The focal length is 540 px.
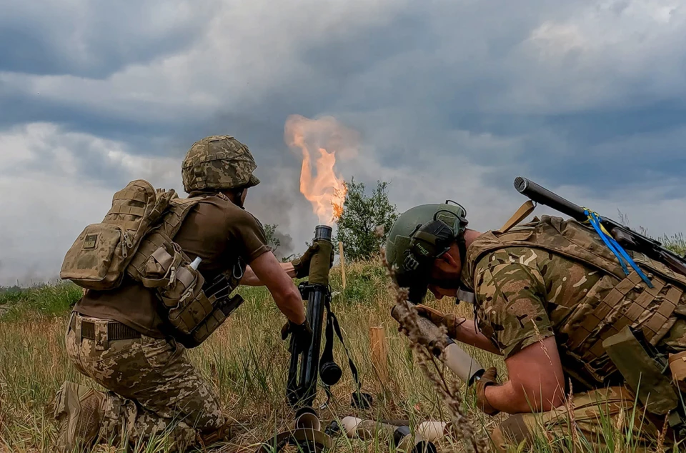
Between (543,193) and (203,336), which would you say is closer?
(543,193)

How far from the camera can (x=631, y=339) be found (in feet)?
7.36

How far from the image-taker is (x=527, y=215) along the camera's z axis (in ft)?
9.61

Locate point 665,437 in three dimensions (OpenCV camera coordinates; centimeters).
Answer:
(142, 93, 238)

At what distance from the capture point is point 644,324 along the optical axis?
8.16ft

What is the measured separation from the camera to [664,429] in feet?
5.52

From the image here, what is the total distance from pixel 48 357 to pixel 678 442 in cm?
657

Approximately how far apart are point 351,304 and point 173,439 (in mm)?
7324

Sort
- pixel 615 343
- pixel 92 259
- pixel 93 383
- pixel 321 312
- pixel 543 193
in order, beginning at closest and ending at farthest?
pixel 615 343, pixel 543 193, pixel 92 259, pixel 321 312, pixel 93 383

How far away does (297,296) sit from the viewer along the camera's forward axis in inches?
155

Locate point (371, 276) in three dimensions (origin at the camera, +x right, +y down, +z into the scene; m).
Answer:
(0.63, 1.11, 12.09)

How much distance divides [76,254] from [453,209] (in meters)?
2.52

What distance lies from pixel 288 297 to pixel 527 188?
6.10 ft

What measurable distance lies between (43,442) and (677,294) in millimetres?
3447

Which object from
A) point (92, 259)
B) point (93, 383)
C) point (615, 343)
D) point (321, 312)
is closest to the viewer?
point (615, 343)

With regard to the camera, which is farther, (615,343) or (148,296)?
(148,296)

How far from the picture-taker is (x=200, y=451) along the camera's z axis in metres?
3.31

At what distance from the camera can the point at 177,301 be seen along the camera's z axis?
11.7 feet

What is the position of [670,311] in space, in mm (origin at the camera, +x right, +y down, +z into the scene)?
(1506, 392, 2479)

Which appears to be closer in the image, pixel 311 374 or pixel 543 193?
pixel 543 193

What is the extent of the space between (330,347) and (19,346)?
5.73 metres

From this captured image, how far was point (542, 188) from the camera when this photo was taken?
2889mm

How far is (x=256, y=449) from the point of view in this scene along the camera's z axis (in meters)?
3.34
